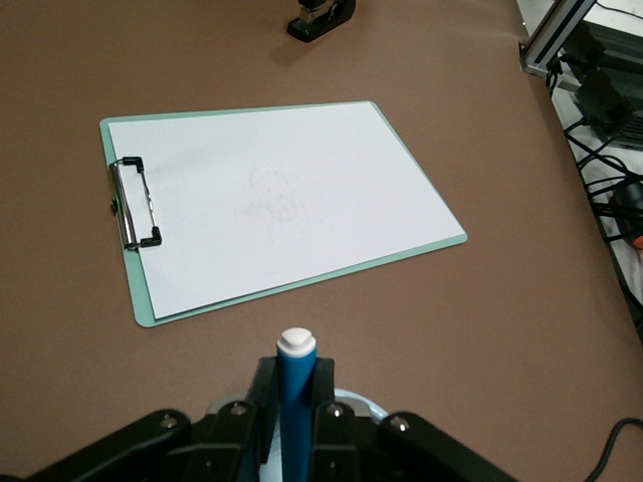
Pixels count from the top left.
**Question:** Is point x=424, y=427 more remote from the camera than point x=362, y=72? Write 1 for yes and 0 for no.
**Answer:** 0

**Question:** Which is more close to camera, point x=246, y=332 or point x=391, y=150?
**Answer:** Point x=246, y=332

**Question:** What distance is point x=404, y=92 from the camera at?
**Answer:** Roughly 52cm

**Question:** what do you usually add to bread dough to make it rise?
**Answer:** yeast

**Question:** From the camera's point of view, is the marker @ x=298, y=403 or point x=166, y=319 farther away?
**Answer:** Point x=166, y=319

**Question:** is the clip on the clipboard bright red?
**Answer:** no, the clip is black and silver.

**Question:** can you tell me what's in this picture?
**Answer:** a black gripper holds a blue marker with a white end over a brown surface, with a light green clipboard of white paper in front of it and some dark equipment and cables off to the right.

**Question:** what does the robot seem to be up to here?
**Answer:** drawing or writing on paper

